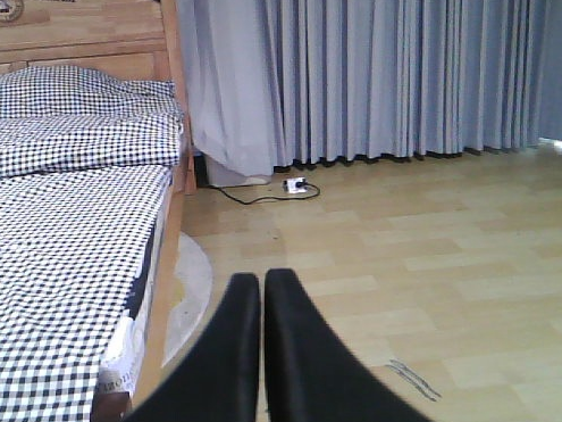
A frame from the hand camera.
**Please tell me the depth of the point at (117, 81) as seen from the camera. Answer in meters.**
About 2.576 meters.

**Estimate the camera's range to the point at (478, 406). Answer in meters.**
I'd estimate 1.474 meters.

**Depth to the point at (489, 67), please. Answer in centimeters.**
I'd say 306.2 centimeters.

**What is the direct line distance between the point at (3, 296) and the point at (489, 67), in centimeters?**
Close to 274.8 centimeters.

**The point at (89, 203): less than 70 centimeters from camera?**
No.

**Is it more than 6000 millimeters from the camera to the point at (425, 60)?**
No.

